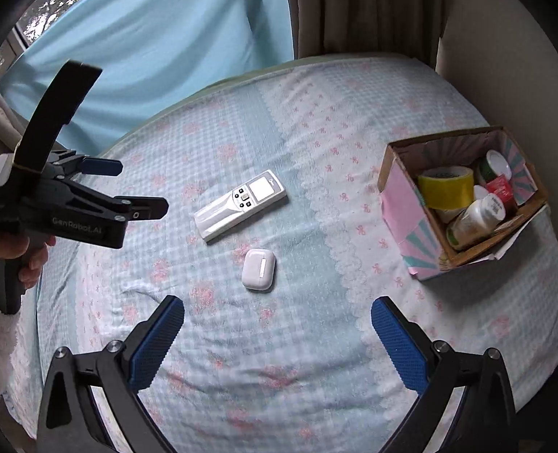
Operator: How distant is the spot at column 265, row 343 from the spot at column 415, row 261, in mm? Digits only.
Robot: 233
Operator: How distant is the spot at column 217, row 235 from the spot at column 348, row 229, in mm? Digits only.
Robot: 203
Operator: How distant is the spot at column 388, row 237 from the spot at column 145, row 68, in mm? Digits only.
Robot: 967
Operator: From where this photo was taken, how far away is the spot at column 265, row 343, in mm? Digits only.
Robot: 269
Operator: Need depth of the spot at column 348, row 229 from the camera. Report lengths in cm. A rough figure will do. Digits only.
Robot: 32
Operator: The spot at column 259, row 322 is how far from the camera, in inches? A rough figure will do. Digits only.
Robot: 11
